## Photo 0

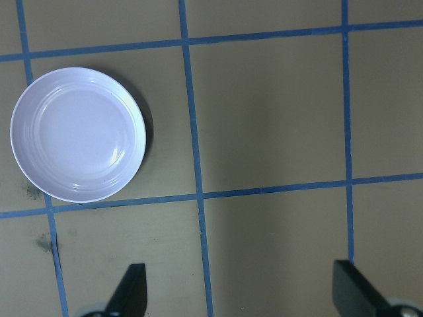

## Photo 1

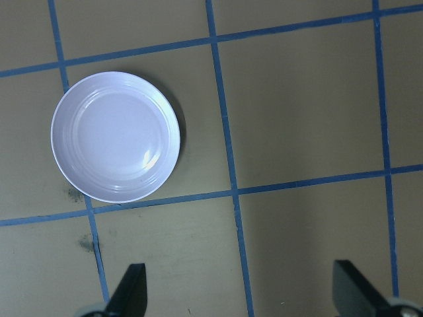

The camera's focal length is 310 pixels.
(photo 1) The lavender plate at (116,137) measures 0.20 m across.
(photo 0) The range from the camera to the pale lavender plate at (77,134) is 0.47 m.
